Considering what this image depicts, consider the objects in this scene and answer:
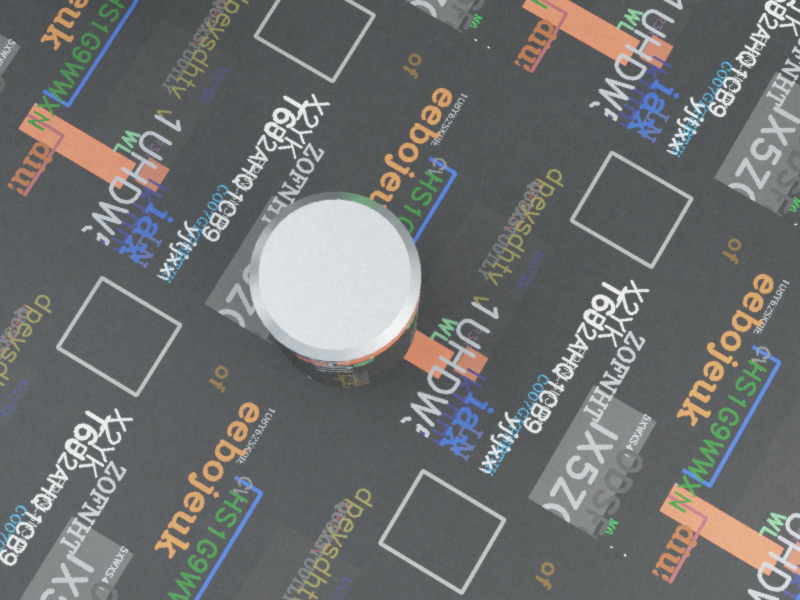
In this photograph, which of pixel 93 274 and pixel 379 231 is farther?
pixel 93 274

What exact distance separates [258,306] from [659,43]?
0.842 ft

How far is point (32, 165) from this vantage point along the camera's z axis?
0.709 metres

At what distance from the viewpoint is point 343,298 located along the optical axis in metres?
0.576

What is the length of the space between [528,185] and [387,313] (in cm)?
15.8

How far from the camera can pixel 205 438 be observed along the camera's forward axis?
2.265 feet

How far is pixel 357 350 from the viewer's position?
575 mm

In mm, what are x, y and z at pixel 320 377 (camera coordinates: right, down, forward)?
(-34, 34, 656)

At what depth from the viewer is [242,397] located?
693mm

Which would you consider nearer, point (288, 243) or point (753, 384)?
point (288, 243)

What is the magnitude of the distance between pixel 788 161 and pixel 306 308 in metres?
0.264

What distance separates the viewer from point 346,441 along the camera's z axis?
2.265ft

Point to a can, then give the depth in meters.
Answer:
[338,287], 0.577 meters

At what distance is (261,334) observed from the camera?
27.45 inches

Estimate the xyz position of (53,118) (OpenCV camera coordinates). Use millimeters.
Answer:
(-163, -85, 712)

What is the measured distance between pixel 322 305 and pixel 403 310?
0.031 m

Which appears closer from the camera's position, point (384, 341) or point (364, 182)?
point (384, 341)

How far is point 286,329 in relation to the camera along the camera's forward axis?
0.575 metres
